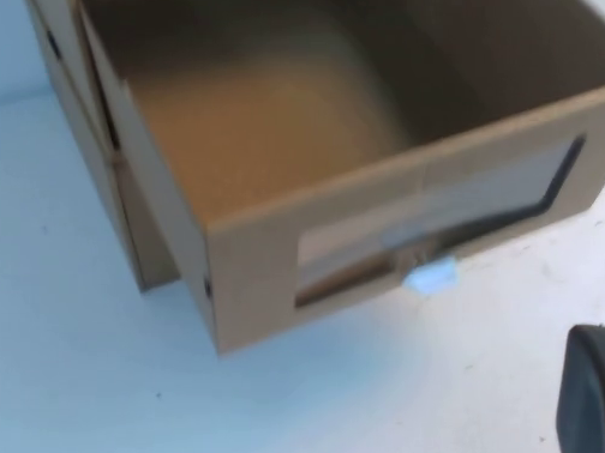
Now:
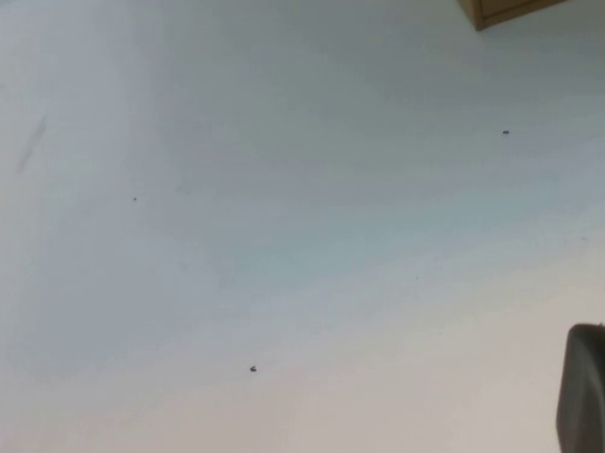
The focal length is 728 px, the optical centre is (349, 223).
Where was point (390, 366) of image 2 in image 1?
out of view
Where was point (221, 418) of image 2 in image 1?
out of view
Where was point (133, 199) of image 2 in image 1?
out of view
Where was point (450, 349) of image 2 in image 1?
out of view
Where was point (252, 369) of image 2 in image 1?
out of view
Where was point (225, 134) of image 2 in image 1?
out of view
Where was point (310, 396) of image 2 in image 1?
out of view
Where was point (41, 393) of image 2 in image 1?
out of view
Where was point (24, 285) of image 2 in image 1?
out of view
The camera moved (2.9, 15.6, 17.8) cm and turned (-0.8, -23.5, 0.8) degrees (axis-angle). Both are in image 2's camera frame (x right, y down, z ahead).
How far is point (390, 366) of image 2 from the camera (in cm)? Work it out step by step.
Same point in image 1: out of view, so can't triangulate
Estimated depth ≈ 28.8 cm
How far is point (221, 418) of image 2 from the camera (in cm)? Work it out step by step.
Same point in image 1: out of view, so can't triangulate
Estimated depth ≈ 29.4 cm
